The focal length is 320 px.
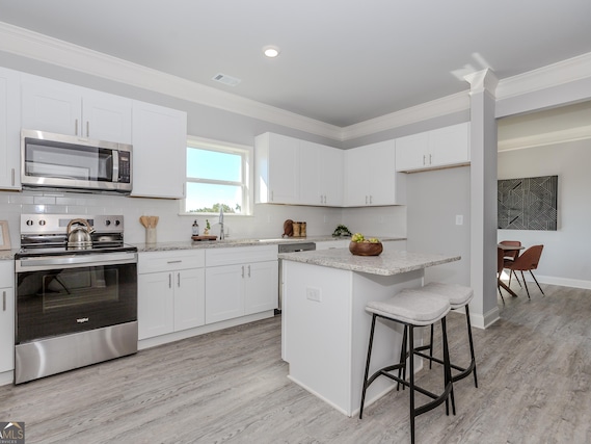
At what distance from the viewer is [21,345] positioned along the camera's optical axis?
2196mm

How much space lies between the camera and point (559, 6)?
91.7 inches

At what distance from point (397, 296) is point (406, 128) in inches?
127

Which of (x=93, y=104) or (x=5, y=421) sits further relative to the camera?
(x=93, y=104)

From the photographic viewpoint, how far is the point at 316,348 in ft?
6.99

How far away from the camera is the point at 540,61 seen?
124 inches

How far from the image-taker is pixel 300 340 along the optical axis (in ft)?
7.38

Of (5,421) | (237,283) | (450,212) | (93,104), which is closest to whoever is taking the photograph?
(5,421)

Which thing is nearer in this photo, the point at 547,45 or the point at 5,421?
the point at 5,421

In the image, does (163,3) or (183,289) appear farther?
(183,289)

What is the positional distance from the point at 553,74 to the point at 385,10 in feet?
6.90

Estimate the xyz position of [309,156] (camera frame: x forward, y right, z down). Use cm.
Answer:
(457, 19, -93)

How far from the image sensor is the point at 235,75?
3381mm

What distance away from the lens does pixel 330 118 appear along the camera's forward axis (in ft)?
15.7

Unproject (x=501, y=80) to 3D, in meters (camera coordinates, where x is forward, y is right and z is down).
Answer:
(3.56, 2.26, -1.56)

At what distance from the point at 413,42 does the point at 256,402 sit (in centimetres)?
308

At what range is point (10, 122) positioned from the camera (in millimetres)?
2403

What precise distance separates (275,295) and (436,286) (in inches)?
76.2

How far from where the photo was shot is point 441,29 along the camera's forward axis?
260 centimetres

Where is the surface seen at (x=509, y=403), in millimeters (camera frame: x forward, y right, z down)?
(2062, 1362, 1159)

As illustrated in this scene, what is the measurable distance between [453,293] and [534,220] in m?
4.96

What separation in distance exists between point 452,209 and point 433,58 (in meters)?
1.90

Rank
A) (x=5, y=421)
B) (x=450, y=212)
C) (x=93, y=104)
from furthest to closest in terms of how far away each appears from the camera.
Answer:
(x=450, y=212)
(x=93, y=104)
(x=5, y=421)
